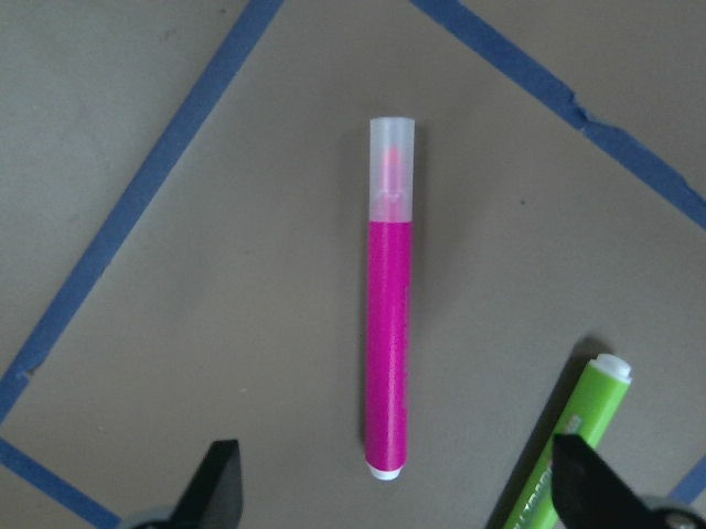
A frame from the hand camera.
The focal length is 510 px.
> Give me the direct distance from the pink pen at (386, 343) to the green pen at (594, 403). Roughly is fine. Use a full sentence.
The actual distance between the pink pen at (386, 343) and the green pen at (594, 403) is close to 78 millimetres.
> How far are pixel (214, 168) and pixel (445, 421) from each other? Roughly is fine. Tell me briefly.
Going straight from pixel (214, 168) to pixel (445, 421) covers 131 millimetres.
> Depth estimate for the green pen at (594, 403), please. Roughly is fine. Use a full sentence.
The distance between the lens and the green pen at (594, 403) is 185 millimetres.
